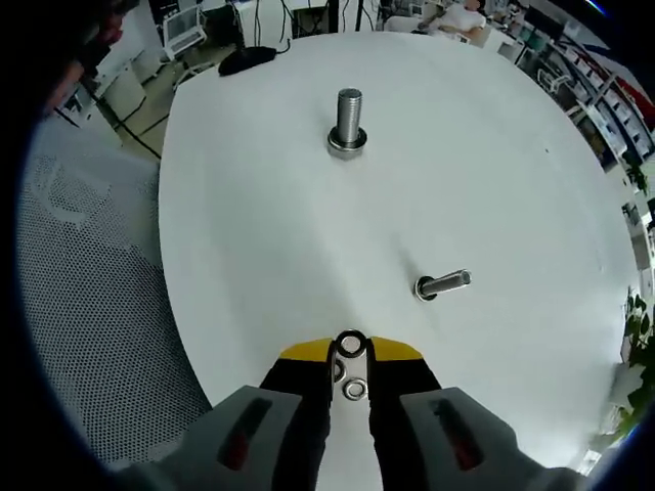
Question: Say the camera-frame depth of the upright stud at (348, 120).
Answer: 15.7cm

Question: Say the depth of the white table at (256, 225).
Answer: 17.3cm

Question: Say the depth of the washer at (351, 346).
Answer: 11.8cm

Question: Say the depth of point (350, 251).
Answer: 17.0cm

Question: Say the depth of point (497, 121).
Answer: 25.0cm

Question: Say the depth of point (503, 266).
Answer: 17.2cm

